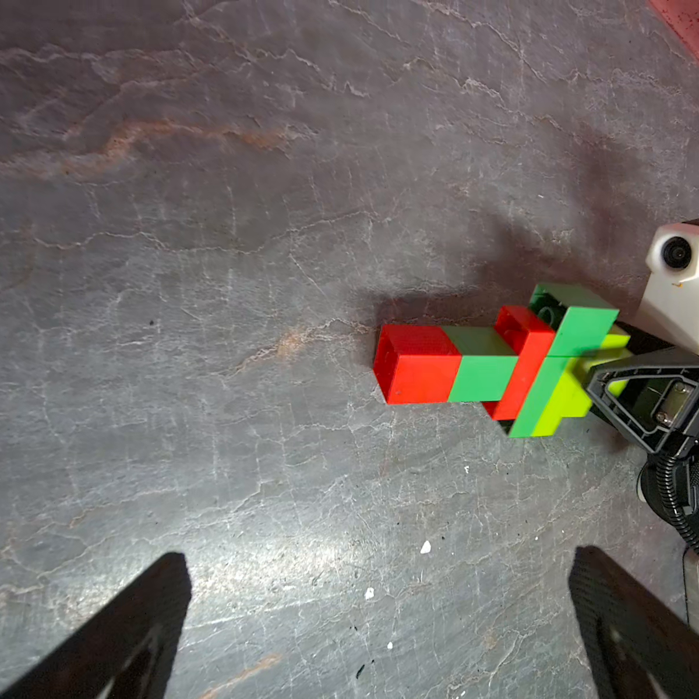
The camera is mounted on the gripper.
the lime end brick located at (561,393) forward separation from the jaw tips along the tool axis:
6.0 inches.
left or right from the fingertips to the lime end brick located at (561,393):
Right.
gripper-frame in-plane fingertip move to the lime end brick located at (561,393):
Right: 4.6 inches, down: 2.0 inches.
